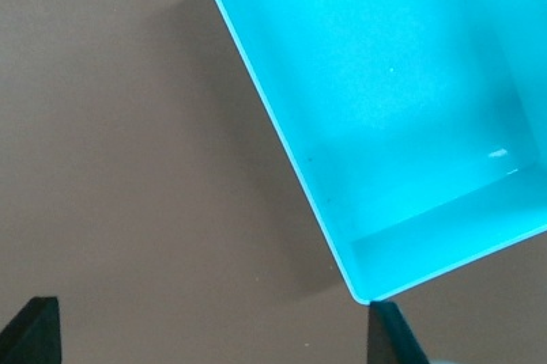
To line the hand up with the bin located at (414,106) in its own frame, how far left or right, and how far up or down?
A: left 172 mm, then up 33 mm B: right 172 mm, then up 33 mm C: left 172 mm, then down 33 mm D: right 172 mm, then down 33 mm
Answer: B
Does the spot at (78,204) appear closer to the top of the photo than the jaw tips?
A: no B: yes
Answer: B
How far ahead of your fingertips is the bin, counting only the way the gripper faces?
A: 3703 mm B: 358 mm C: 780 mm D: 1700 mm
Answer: B
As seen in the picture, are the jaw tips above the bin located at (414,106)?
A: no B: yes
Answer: A
